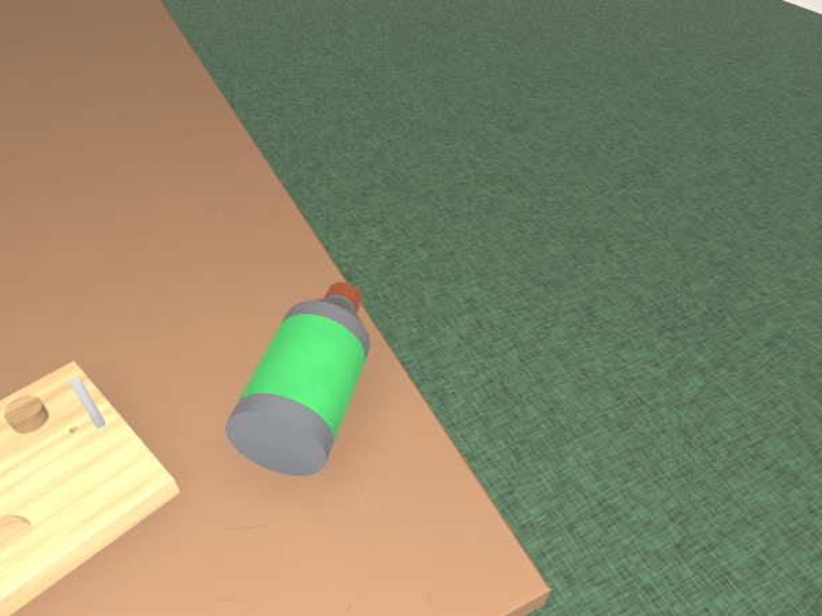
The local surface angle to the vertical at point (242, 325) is 90°.
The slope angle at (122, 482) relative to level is 0°.
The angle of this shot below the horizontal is 44°.
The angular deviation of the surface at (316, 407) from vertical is 47°.
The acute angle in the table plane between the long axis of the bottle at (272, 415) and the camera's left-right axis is 77°.
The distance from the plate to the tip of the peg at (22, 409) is 0.5 inches.
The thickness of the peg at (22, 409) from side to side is 0.9 inches.
